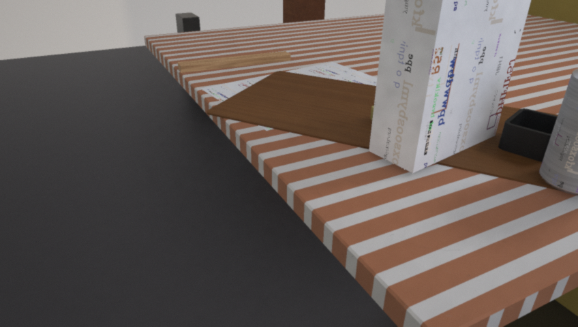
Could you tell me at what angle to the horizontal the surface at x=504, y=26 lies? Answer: 90 deg
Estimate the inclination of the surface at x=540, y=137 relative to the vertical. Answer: 0 deg
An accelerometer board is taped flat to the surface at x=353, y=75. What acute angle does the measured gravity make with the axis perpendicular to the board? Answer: 0 deg
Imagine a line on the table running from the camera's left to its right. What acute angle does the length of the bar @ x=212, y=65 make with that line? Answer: 24 deg
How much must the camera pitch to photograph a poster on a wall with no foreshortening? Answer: 29 deg
